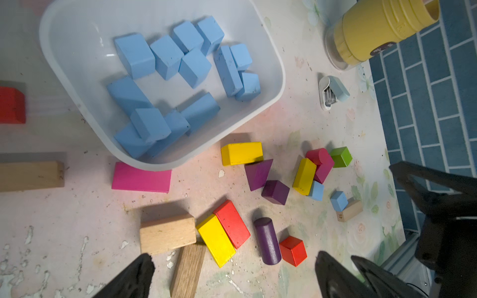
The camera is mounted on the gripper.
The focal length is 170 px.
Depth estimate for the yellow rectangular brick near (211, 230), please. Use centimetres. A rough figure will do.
The depth is 22 cm.
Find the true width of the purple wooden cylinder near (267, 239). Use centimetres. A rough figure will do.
That'd be about 3 cm.
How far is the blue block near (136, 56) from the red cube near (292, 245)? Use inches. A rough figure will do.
Approximately 13 in.
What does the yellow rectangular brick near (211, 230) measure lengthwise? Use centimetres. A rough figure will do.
Estimated 6 cm.
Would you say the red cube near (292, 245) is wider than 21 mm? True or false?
True.
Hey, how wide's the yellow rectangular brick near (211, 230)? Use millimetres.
Around 29 mm, I'd say.
